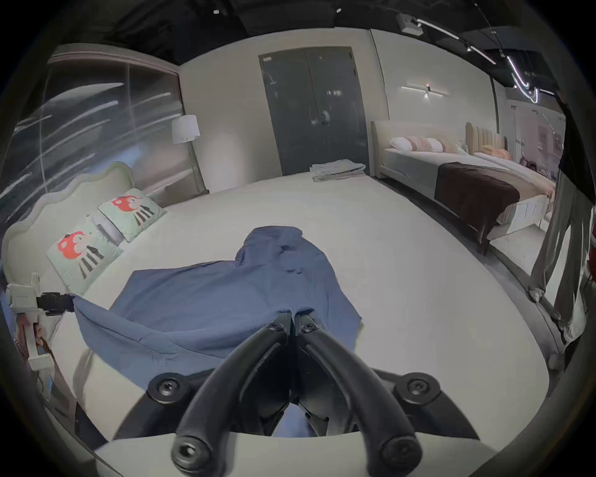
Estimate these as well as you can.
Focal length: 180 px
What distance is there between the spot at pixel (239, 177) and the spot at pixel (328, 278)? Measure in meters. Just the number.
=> 2.797
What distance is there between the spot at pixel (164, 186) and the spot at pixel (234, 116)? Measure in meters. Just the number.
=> 1.476
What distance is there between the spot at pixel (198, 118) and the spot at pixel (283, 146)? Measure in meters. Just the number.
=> 1.519
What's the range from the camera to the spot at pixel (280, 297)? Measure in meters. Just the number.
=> 0.298
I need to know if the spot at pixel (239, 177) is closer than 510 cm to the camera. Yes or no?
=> yes
